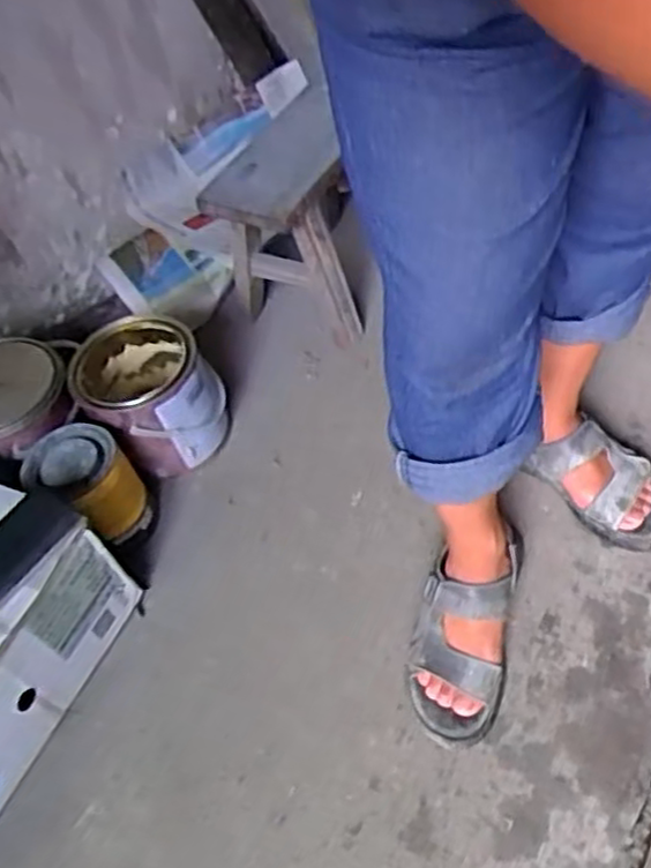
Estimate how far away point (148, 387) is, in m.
0.986
